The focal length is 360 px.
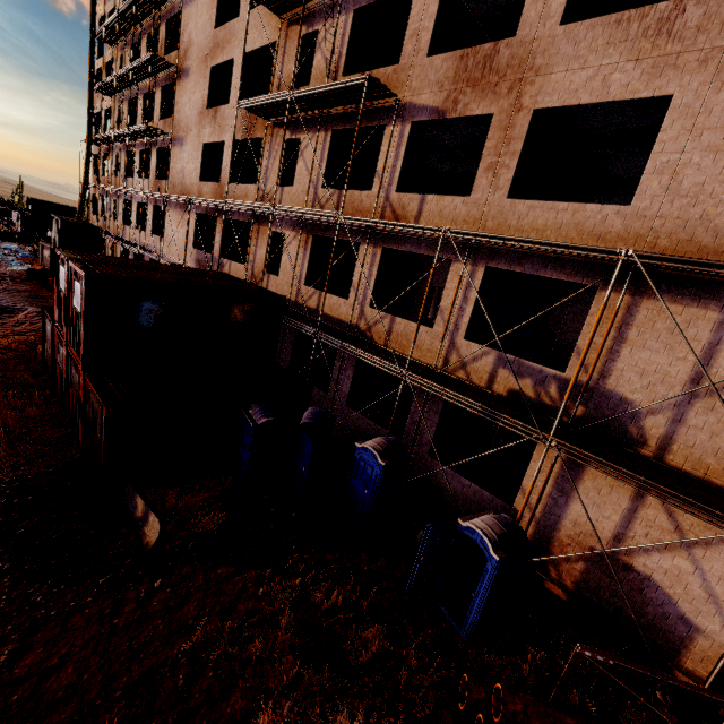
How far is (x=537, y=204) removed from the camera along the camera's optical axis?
30.7 ft

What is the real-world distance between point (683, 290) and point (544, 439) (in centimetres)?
420

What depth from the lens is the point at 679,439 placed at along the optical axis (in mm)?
7664

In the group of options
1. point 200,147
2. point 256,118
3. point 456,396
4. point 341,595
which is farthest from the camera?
point 200,147

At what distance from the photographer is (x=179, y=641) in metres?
6.39

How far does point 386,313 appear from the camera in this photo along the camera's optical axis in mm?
12867

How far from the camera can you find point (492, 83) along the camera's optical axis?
1002 centimetres

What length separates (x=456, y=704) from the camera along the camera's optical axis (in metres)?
6.44

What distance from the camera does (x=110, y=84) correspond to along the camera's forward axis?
2998cm

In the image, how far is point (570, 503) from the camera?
29.9 ft

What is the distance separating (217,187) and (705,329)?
22449mm

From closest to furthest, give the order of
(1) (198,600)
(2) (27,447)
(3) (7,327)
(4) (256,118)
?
(1) (198,600)
(2) (27,447)
(4) (256,118)
(3) (7,327)

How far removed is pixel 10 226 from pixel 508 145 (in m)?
77.5

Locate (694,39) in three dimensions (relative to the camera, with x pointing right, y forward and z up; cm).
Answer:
(667, 727, 649)

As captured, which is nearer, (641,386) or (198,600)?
(198,600)

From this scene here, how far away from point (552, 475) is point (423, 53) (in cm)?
1319

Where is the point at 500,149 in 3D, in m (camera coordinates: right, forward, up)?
(3.80, 9.94, 5.82)

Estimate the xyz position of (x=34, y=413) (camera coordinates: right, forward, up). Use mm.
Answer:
(-10588, 11703, -1664)

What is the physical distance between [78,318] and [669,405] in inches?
583

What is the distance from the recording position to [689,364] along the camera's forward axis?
24.6ft

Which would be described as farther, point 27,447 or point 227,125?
point 227,125

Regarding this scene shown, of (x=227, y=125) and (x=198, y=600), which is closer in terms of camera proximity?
(x=198, y=600)

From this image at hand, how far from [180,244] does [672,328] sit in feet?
87.0
